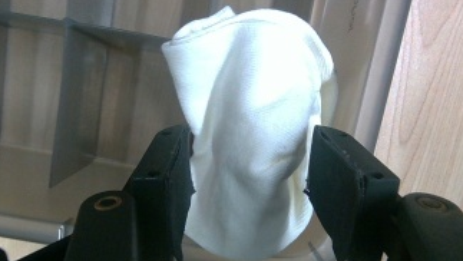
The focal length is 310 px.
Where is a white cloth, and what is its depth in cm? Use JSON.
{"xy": [250, 59], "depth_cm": 9.5}
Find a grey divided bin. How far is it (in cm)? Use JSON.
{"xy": [48, 99], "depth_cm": 18.7}
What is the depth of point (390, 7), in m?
0.104
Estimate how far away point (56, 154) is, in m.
0.143
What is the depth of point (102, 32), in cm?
14.3
